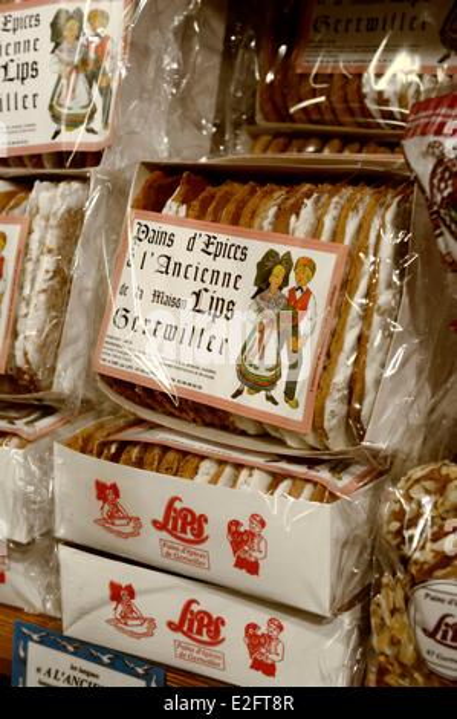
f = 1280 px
straight-line distance the plastic wrapped package seen at (214, 300) to the spot at (5, 317)	15.6 cm.
the gingerbread slice seen at (352, 326) distance from the white paper label seen at (223, 315)	8.1 cm.
measured distance the white cardboard box seen at (202, 542) to the stacked package seen at (214, 546)	0.8 cm.
